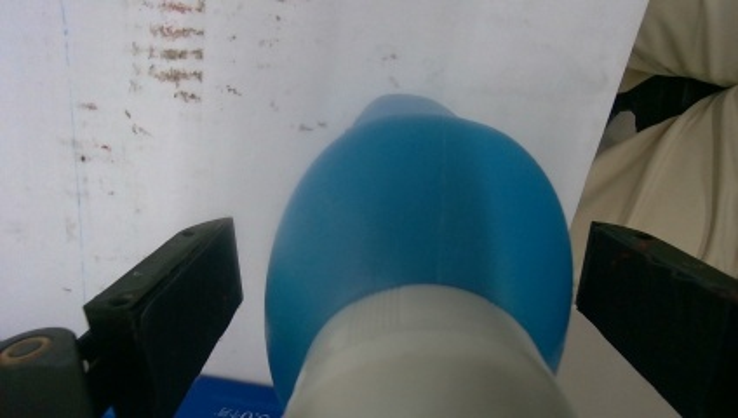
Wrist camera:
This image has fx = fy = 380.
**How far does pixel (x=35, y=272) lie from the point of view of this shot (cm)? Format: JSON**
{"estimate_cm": 25.0}

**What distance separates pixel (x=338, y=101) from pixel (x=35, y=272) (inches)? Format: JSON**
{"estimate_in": 9.2}

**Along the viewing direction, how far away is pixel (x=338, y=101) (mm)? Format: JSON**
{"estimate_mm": 211}

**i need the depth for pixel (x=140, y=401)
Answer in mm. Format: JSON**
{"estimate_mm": 62}

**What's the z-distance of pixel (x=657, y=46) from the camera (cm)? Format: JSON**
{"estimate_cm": 32.8}

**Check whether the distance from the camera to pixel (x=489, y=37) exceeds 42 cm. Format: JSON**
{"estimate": false}

